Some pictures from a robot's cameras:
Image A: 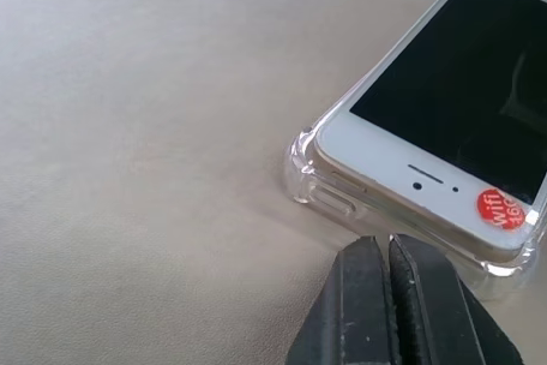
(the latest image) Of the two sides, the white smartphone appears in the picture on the right.
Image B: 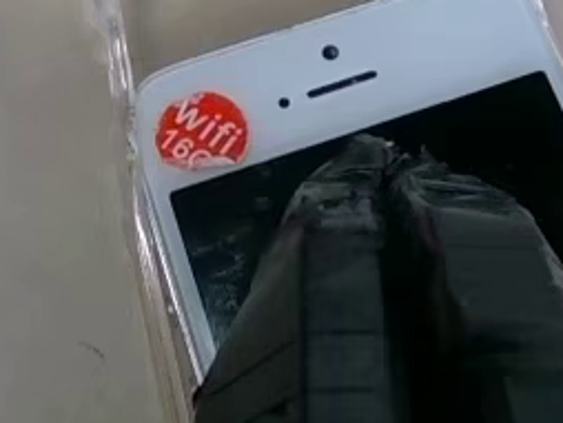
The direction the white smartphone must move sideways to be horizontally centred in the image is left.
